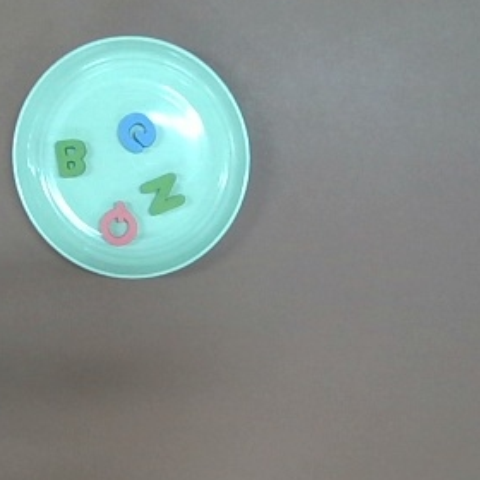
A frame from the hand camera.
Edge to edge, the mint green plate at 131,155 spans 19.8 cm.
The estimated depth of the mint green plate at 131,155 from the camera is 57.6 cm.
